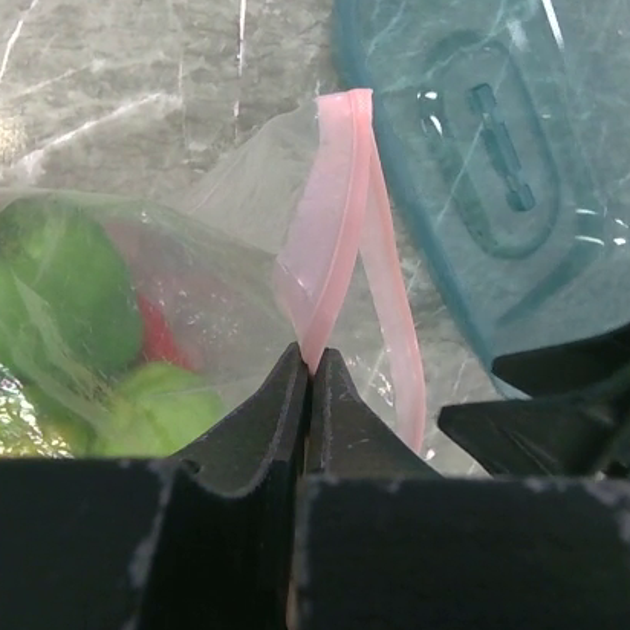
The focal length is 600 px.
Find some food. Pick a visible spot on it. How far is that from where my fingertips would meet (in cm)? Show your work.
Where the fingertips would meet: at (318, 359), depth ≈ 14.9 cm
Food: at (162, 405), depth ≈ 26.9 cm
Ahead = object depth - fingertip depth = 26.9 - 14.9 = 12.0 cm
Right of the fingertips ≈ -7.5 cm
Down from the fingertips ≈ 3.5 cm
Straight-line distance = √(ahead² + right² + down²) = √(12.0² + (-7.5)² + 3.5²) = 14.6 cm
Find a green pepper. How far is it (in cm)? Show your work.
Position in the image: (43, 295)
Edges: (0, 362), (108, 237)
Size in the image = √((108 - 0)² + (362 - 237)²) = 165 px
True size ≈ 7.1 cm
Distance from the camera = focal length × true size / size in the image = 600 × 7.1 / 165 = 25.8 cm
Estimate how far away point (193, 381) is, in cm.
28.4
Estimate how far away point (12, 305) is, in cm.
23.0
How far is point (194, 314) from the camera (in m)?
0.29
